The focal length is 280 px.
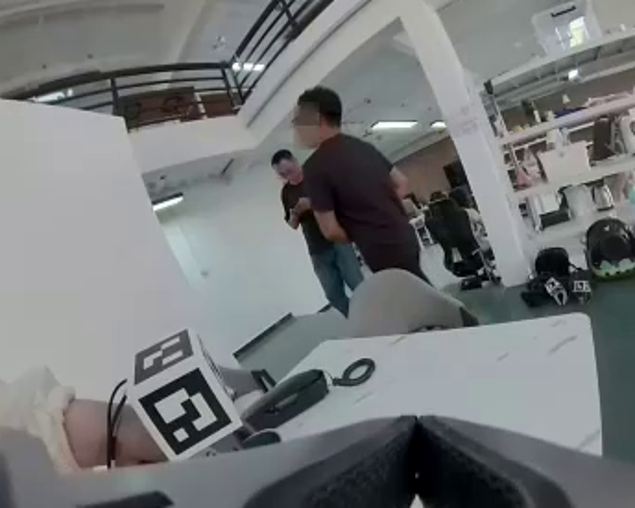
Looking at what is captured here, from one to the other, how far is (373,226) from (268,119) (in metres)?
2.572

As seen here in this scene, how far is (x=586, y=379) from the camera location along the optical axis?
8.33 inches

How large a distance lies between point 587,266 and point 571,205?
2.302ft

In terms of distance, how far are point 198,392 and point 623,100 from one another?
226.0 cm

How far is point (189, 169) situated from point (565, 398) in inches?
157.79

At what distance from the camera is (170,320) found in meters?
1.315

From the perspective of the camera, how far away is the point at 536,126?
1.364m

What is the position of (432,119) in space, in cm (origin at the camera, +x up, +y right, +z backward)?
(276.0, 211.8, -497.4)

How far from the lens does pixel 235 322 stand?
4.328 metres

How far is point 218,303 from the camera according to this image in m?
4.266

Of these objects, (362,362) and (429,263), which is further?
(429,263)

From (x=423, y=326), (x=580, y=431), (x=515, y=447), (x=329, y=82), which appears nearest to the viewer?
(x=515, y=447)

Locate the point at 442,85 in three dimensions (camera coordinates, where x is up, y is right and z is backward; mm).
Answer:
(1251, 809, -1733)

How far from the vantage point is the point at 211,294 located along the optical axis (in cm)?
424.0

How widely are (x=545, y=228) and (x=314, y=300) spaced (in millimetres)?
3894

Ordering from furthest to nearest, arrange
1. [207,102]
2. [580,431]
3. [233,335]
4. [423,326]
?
[233,335]
[207,102]
[423,326]
[580,431]

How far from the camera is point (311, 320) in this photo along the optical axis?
422.4 centimetres

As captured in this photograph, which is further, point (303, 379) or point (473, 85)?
point (473, 85)

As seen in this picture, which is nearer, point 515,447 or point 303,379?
point 515,447

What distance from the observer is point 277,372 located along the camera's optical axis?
9.820 feet

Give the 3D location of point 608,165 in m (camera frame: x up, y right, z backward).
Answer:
(0.685, 1.855, -1.160)

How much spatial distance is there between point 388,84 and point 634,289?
12.473 ft

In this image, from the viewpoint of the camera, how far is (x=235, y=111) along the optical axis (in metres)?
3.690
